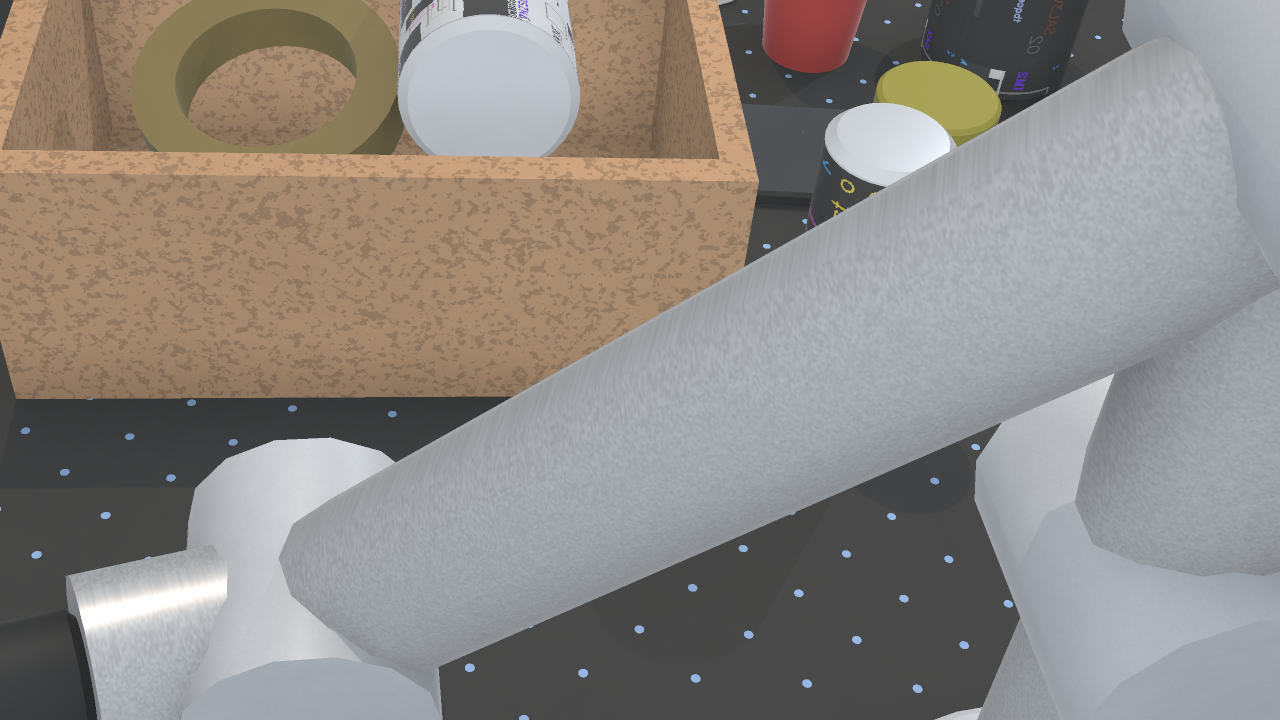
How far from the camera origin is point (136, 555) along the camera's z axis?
615 millimetres

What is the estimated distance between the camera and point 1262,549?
14.50 inches

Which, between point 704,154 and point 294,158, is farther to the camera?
point 704,154

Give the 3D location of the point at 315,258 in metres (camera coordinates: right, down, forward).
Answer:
(-0.128, -0.040, 0.627)

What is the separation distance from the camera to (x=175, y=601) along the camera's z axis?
1.560 ft

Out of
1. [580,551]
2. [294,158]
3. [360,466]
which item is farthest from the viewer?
[294,158]

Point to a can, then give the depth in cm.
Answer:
(487, 76), 63.6 cm

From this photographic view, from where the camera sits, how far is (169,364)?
66.1 centimetres

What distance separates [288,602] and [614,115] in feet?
1.348

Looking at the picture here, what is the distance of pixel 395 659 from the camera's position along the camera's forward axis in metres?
0.469

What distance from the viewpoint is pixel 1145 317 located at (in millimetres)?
327

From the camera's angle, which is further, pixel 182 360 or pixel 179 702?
pixel 182 360

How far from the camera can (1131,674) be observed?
37.4cm

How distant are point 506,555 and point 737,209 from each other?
0.244 meters

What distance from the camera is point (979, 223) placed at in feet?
1.101

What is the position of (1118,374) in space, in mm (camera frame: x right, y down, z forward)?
(116, 4, 384)

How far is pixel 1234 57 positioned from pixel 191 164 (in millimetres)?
410

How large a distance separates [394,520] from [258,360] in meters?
0.237
